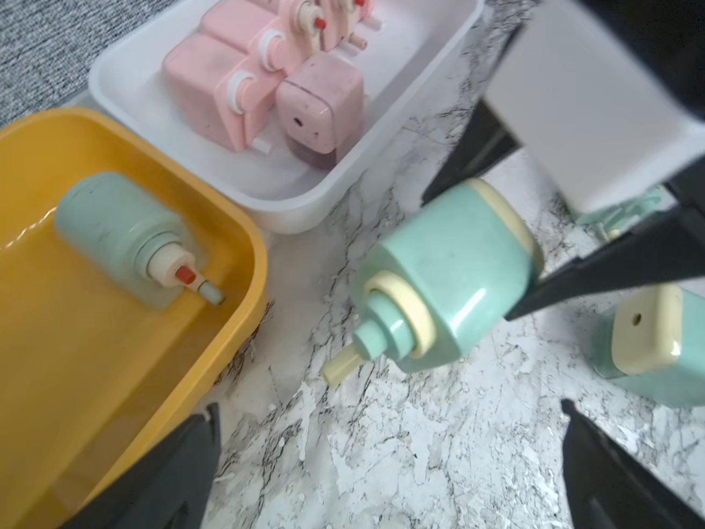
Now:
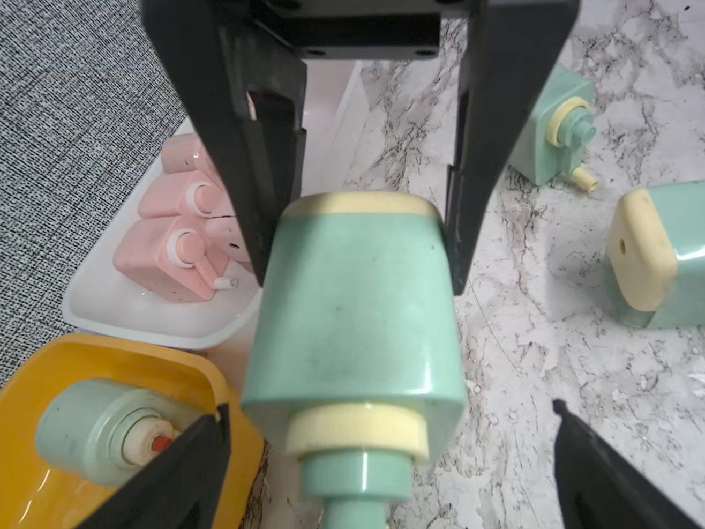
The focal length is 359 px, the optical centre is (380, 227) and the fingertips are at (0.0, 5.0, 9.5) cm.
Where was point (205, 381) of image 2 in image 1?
[239, 237]
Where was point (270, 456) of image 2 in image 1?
[264, 324]
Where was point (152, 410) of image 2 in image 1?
[180, 238]
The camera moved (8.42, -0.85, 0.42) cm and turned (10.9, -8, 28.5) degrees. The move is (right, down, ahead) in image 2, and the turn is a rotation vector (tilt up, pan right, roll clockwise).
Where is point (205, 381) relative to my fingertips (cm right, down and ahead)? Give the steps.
Same point in image 1: (239, 237)
Lens distortion: small
Corrected for the turn = (239, 237) rotated by (-10.9, 8, -28.5) degrees = (326, 357)
Disparity in x = 326 − 205 = 121 px
Pixels from centre = 326 − 380 = -54 px
Depth = (focal length × move right − pixels from centre × move ahead) ÷ disparity = (359 × 8.42 − (-54) × 0.42) ÷ 121 = (3022.78 − (-22.68)) ÷ 121 = 3045.46 ÷ 121 = 25.2 cm
Right of the camera ≈ -12.3 cm
Down from the camera ≈ 10.1 cm
Offset = (right, down, depth) − fingertips = (-12.3, 10.1, 25.2) − (0.0, 5.0, 9.5) = (-12.3, 5.1, 15.7) cm
Between the fingers? no
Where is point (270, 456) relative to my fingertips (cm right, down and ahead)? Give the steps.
Same point in image 1: (264, 324)
Lens distortion: small
Corrected for the turn = (264, 324) rotated by (-10.9, 8, -28.5) degrees = (388, 431)
Disparity in x = 388 − 270 = 118 px
Pixels from centre = 388 − 380 = 8 px
Depth = (focal length × move right − pixels from centre × move ahead) ÷ disparity = (359 × 8.42 − 8 × 0.42) ÷ 118 = (3022.78 − 3.36) ÷ 118 = 3019.42 ÷ 118 = 25.6 cm
Right of the camera ≈ -7.9 cm
Down from the camera ≈ 15.3 cm
Offset = (right, down, depth) − fingertips = (-7.9, 15.3, 25.6) − (0.0, 5.0, 9.5) = (-7.9, 10.3, 16.1) cm
Between the fingers? no
